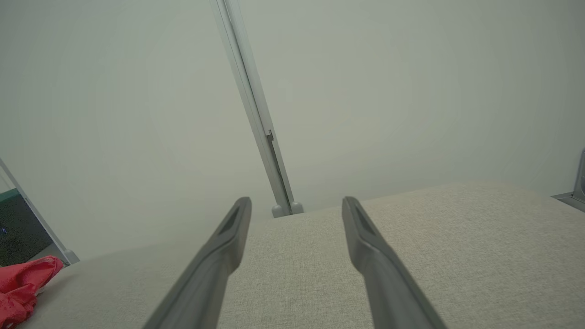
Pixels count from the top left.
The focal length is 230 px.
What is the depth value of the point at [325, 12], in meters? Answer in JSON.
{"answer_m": 0.591}
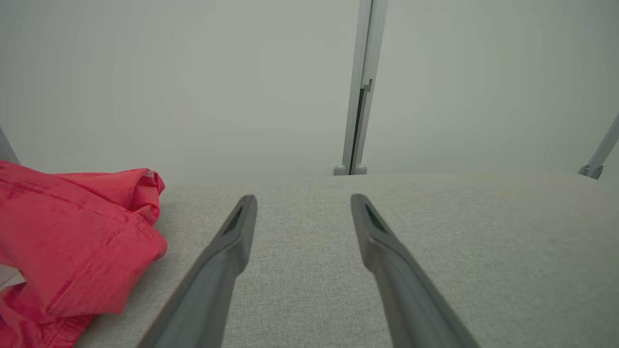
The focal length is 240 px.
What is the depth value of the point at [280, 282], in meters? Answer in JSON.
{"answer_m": 0.230}
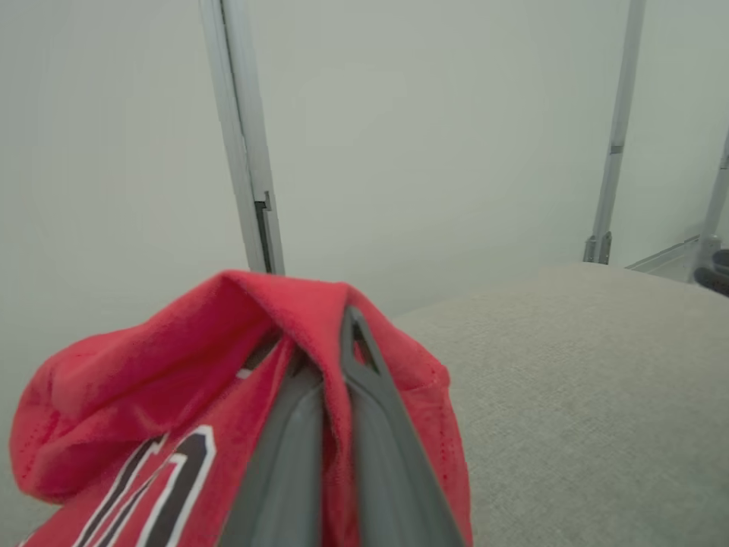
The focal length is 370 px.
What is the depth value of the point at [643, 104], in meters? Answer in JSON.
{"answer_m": 1.082}
